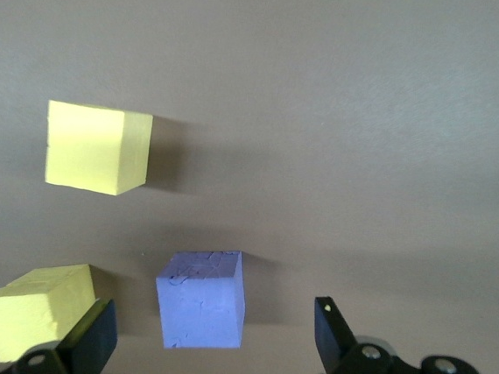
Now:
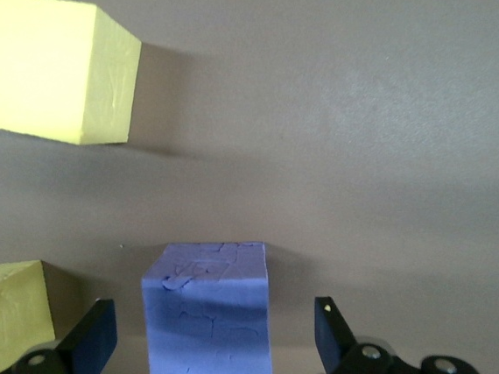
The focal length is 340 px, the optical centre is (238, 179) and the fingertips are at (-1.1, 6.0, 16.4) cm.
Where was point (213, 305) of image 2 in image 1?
[200, 294]
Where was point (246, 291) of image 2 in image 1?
[221, 285]
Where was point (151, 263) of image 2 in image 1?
[163, 266]
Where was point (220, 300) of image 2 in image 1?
[205, 291]
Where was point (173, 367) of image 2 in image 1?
[177, 333]
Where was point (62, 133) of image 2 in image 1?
[105, 188]
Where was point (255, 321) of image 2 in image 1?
[227, 305]
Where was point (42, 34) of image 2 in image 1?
[92, 129]
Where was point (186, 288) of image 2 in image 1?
[184, 283]
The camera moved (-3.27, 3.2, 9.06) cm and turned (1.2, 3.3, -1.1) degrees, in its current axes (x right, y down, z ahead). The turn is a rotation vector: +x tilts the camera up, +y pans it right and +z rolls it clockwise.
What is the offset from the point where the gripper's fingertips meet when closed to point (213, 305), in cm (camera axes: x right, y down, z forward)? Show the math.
Same point in image 1: (200, 294)
Lens distortion: small
With the camera's turn undone = (200, 294) rotated by (-1.2, -3.3, 1.1) degrees = (177, 302)
Parallax in x = 177 − 213 = -36 px
Pixels from centre = 177 − 238 = -61 px
Depth = (focal length × move right − pixels from centre × move ahead) ÷ parallax = (340 × (-3.27) − (-61) × 9.06) ÷ (-36) = (-1111.8 − (-552.66)) ÷ (-36) = -559.14 ÷ (-36) = 15.5 cm
Right of the camera = (x − centre x) × depth ÷ focal length = (213 − 238) × 15.5 ÷ 340 = -1.1 cm
Down from the camera = (y − centre y) × depth ÷ focal length = (305 − 179) × 15.5 ÷ 340 = 5.7 cm
From the fingertips = (right, down, depth) − fingertips = (-1.1, 5.7, 15.5) − (-1.1, 6.0, 16.4) = (0.0, -0.3, -0.9) cm
Is that point where the fingertips would close? yes
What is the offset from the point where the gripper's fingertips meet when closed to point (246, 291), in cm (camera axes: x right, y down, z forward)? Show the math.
Same point in image 1: (221, 285)
Lens distortion: small
With the camera's turn undone = (221, 285) rotated by (-1.2, -3.3, 1.1) degrees = (199, 293)
Parallax in x = 199 − 246 = -47 px
Pixels from centre = 199 − 238 = -39 px
Depth = (focal length × move right − pixels from centre × move ahead) ÷ parallax = (340 × (-3.27) − (-39) × 9.06) ÷ (-47) = (-1111.8 − (-353.34)) ÷ (-47) = -758.46 ÷ (-47) = 16.1 cm
Right of the camera = (x − centre x) × depth ÷ focal length = (246 − 238) × 16.1 ÷ 340 = 0.4 cm
Down from the camera = (y − centre y) × depth ÷ focal length = (291 − 179) × 16.1 ÷ 340 = 5.3 cm
From the fingertips = (right, down, depth) − fingertips = (0.4, 5.3, 16.1) − (-1.1, 6.0, 16.4) = (1.5, -0.7, -0.3) cm
Is that point where the fingertips would close? yes
